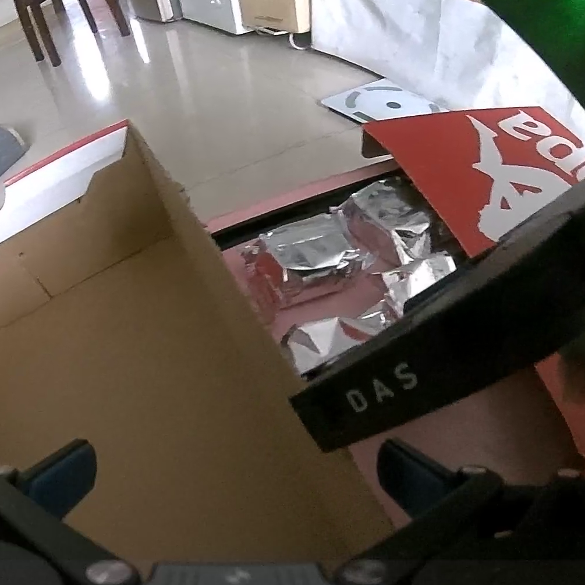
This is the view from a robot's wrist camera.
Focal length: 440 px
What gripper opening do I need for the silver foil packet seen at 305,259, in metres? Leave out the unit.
0.079

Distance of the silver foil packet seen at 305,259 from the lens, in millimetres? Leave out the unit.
285

